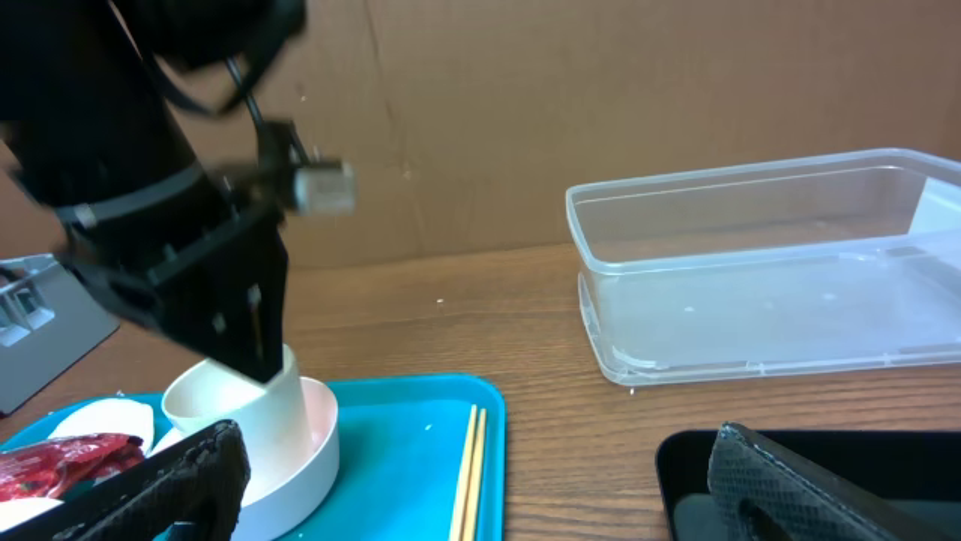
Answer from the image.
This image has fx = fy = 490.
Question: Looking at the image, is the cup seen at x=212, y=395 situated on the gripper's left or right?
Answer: left

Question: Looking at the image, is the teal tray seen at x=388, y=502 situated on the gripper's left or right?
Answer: left

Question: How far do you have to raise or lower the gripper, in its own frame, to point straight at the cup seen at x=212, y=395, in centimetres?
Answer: down 12.1 cm

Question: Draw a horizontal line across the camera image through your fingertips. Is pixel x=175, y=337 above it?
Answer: yes

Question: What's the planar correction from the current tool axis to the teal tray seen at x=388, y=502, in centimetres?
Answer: left 5.6 cm; down 18.9 cm

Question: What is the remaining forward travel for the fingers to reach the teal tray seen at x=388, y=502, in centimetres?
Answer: approx. 14.4 cm

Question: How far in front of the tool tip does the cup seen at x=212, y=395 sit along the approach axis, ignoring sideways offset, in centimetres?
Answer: approx. 16.2 cm

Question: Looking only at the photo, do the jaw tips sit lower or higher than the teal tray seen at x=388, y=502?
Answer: higher

